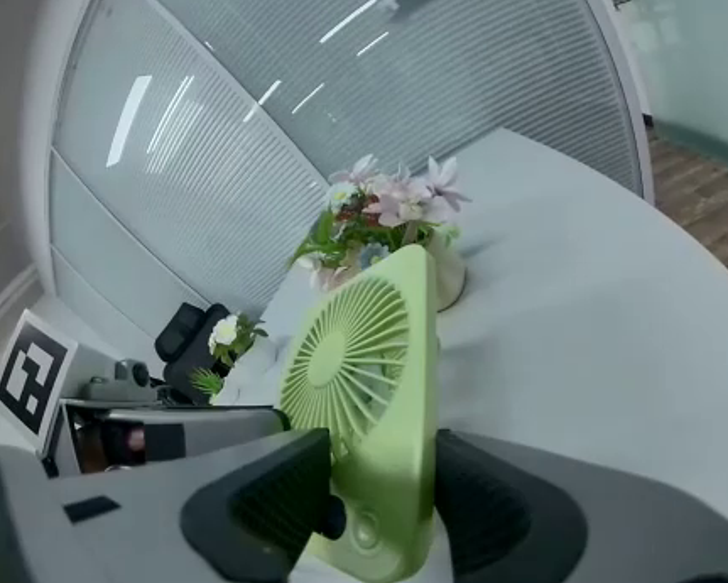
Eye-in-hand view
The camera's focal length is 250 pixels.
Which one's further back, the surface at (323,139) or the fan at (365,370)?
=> The surface at (323,139)
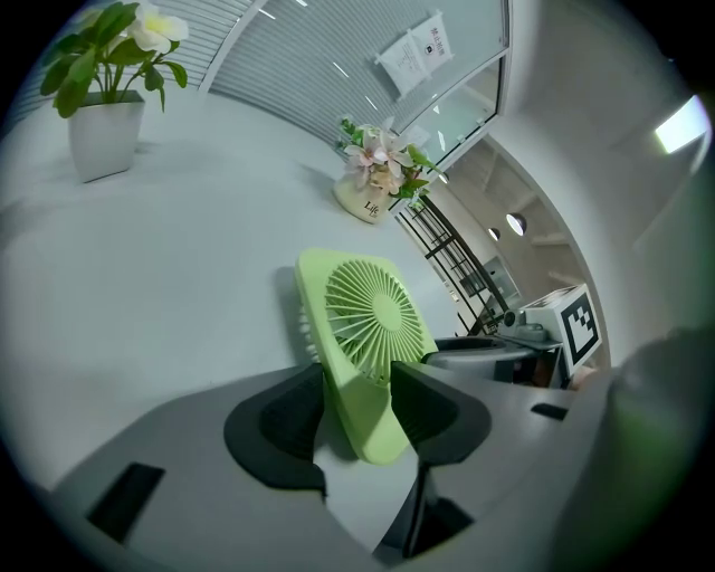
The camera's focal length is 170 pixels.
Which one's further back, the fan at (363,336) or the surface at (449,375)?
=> The fan at (363,336)
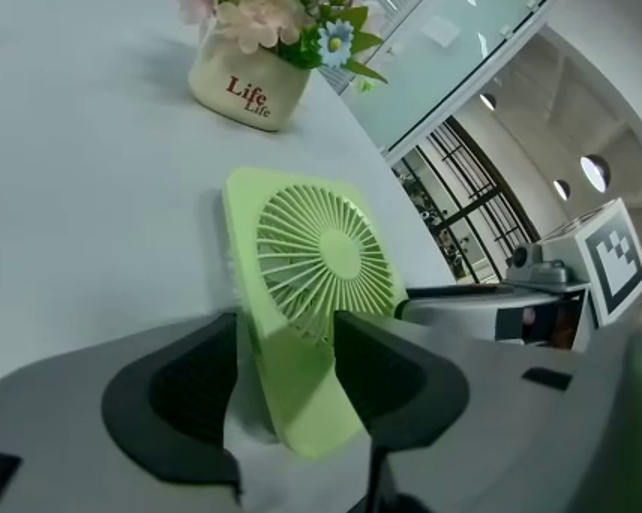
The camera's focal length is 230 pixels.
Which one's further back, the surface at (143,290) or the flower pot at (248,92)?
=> The flower pot at (248,92)
